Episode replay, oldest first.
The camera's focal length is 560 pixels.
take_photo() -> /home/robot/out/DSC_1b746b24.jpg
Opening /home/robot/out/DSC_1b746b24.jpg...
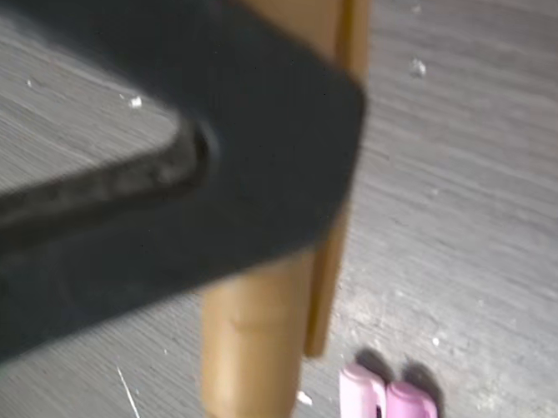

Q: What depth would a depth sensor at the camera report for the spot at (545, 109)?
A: 6.5 inches.
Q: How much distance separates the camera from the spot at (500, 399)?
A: 7.3 inches.
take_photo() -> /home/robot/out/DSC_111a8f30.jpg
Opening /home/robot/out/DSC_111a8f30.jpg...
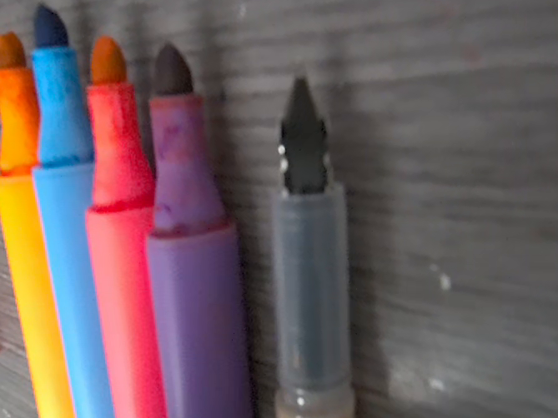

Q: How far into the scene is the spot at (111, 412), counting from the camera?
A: 4.4 inches.
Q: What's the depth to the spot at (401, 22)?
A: 2.8 inches.
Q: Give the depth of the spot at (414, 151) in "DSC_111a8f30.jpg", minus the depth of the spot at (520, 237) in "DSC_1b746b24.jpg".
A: -4.0 inches.
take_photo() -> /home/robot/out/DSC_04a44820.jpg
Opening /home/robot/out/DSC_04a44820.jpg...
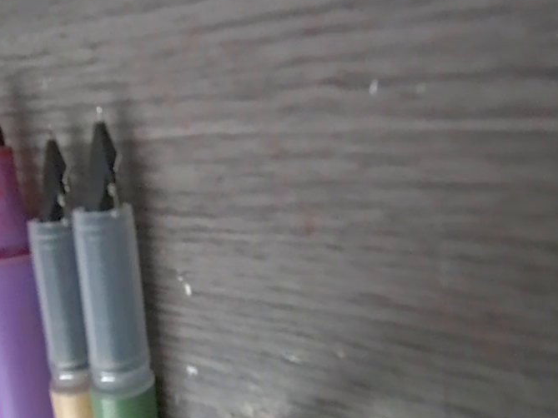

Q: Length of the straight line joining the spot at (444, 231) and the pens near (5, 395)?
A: 3.5 inches.
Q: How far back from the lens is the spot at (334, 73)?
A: 3.0 inches.
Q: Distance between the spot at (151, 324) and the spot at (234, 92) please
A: 1.7 inches.
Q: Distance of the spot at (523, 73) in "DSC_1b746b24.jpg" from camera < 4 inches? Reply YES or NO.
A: NO.
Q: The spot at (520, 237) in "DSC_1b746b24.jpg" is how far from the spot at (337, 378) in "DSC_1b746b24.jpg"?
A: 3.4 inches.
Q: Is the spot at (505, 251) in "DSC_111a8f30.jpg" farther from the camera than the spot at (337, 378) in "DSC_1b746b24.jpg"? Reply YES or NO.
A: NO.
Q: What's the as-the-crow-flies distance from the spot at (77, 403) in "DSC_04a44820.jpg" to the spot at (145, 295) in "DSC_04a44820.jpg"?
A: 0.9 inches.
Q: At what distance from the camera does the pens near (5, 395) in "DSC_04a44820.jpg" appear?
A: 4.1 inches.
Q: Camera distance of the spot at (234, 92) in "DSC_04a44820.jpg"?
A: 3.3 inches.
